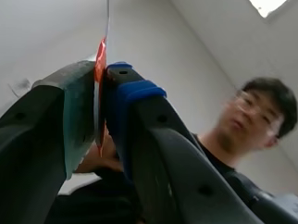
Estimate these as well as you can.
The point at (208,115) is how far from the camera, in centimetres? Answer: 253.9 cm.
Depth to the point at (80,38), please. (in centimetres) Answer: 243.6 cm.
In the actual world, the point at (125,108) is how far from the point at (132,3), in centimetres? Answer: 249.4 cm.
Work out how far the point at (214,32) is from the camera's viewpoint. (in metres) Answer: 2.319 m.
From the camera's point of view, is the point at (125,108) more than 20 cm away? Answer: No.
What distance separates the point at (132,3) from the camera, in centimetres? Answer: 247.6 cm.
